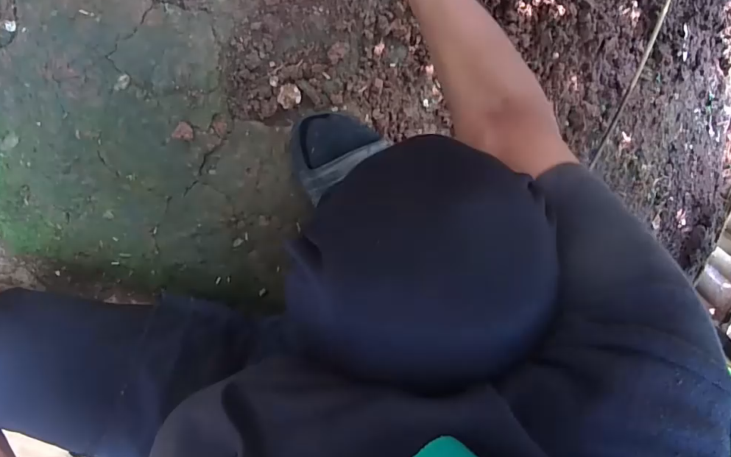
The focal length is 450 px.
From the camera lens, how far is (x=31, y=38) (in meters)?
0.30

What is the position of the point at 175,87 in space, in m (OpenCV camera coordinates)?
(-0.184, -0.138, 0.400)

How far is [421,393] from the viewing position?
0.18 m

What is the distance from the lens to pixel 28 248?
40.9cm

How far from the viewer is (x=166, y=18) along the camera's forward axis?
14.69 inches

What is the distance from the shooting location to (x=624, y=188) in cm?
94.2

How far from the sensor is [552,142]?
25.7cm

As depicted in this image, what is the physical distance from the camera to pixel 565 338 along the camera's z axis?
166mm

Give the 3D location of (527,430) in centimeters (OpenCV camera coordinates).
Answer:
(6.0, 7.3, 14.4)

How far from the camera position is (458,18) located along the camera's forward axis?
32.6cm

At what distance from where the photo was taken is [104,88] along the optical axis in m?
0.36
